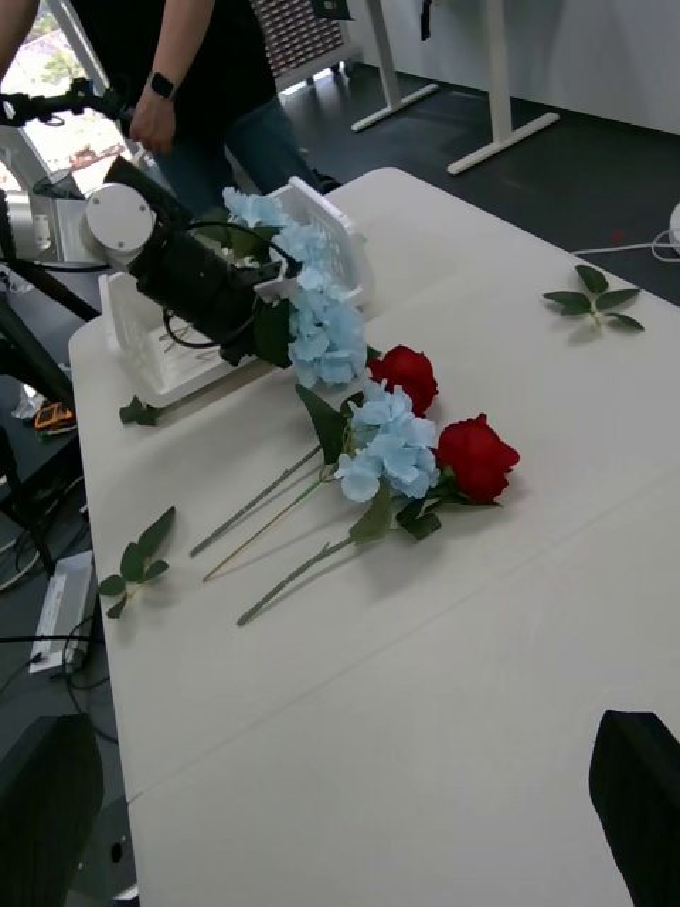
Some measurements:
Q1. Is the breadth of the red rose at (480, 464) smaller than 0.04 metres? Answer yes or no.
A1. No

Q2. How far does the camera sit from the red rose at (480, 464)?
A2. 0.51 metres.

